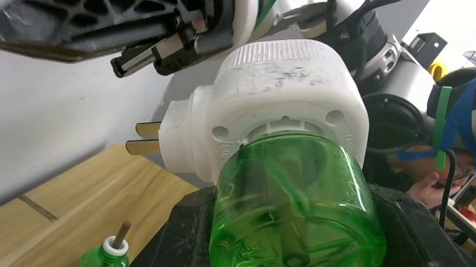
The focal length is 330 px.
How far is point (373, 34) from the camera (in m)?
0.258
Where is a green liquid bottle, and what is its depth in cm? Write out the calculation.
Position in the image: (297, 237)
Edge pixels: (214, 216), (376, 216)
Span in the image = 376 - 214 = 162 px
Actual span ~ 3.8 cm
Distance = focal length * actual span / span in the image = 330 * 3.8 / 162 = 7.7 cm
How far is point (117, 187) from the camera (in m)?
0.431
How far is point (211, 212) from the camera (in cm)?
8.4
